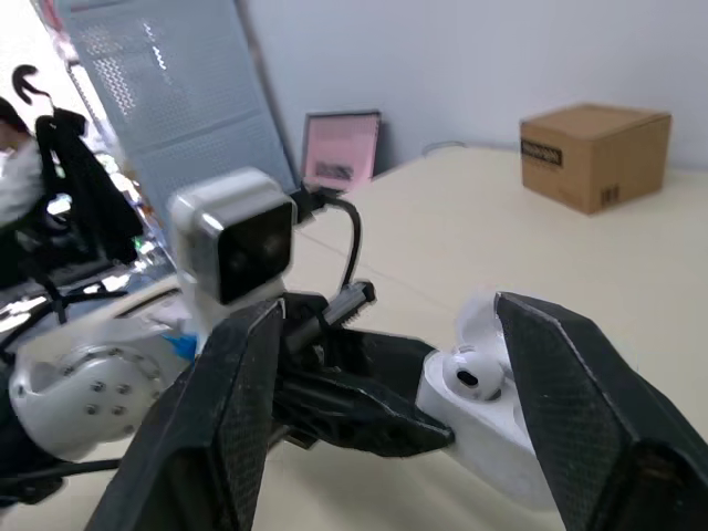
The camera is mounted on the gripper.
The surface at (40, 443): how much farther than the surface at (641, 387)? Roughly is fine. Approximately 156 mm.
Please tell me the depth of the surface at (341, 429) as seen from the camera. Roughly is fine. Approximately 148 mm.
How much distance separates the camera from the surface at (372, 113)? Roughly is fine. Approximately 968 mm.
Of the surface at (228, 388) and the surface at (267, 202), which sits deeper in the scene? The surface at (267, 202).
What's the distance to the surface at (594, 180) from the camera position? Roughly is fine. Approximately 491 mm.
What is the direct line distance between the surface at (372, 113) and the surface at (641, 387)? Roughly is fine. Approximately 975 mm.
